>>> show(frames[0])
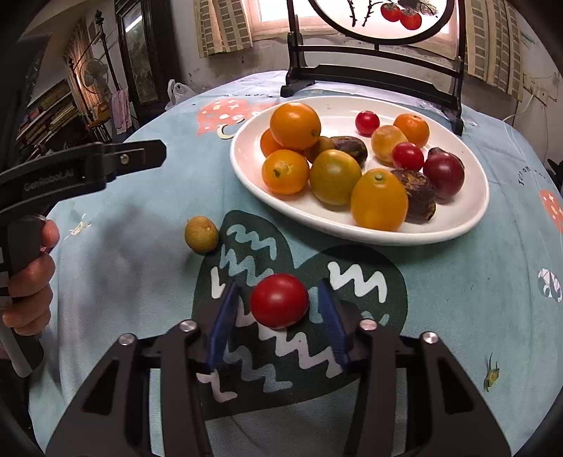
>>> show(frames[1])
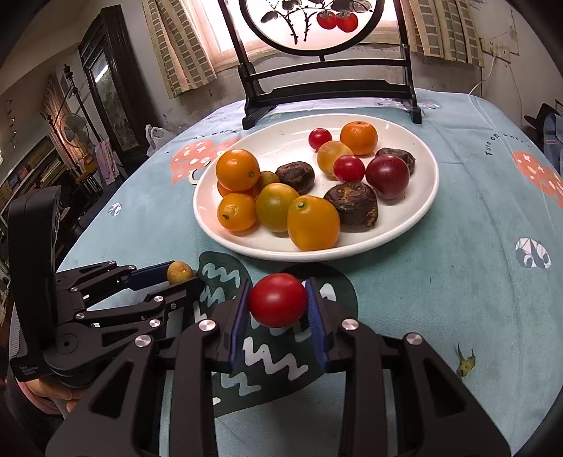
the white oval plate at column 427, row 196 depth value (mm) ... 133
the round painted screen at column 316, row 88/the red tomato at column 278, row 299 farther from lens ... round painted screen
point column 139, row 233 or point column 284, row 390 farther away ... point column 139, row 233
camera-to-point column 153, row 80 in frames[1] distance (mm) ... 1061
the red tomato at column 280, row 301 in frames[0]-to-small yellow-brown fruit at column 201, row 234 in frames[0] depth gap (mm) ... 40
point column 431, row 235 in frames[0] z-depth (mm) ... 96
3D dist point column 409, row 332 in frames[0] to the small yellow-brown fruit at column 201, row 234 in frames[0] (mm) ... 147
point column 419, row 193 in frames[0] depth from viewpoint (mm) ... 123
